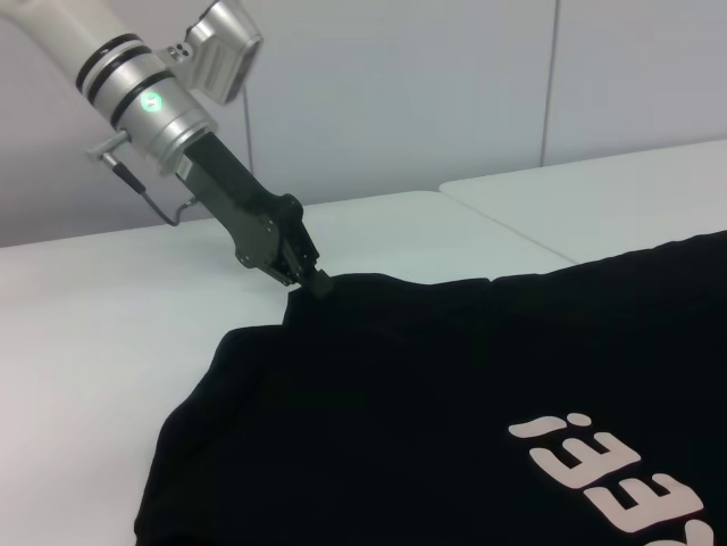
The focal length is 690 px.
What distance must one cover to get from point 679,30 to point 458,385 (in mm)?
737

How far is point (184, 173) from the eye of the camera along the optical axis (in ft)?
1.628

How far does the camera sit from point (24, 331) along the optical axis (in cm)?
51.8

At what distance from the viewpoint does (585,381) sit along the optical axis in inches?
17.37

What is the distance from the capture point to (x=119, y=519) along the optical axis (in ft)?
1.117

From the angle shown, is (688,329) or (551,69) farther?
(551,69)

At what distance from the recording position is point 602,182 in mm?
856

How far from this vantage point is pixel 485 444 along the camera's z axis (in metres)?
0.381

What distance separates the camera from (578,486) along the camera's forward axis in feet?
1.149

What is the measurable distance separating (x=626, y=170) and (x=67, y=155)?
2.220 ft

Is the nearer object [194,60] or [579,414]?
[579,414]

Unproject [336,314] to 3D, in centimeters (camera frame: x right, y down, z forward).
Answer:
(-2.5, 3.1, 52.2)

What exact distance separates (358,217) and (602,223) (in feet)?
0.841

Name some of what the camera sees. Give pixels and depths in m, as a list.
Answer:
- pale wall (399,104): 0.849 m

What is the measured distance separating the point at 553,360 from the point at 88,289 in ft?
1.263

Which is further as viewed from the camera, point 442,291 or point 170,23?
point 170,23

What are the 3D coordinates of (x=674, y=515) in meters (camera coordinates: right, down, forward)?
(0.145, 0.115, 0.331)

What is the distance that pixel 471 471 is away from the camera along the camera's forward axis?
36.1cm
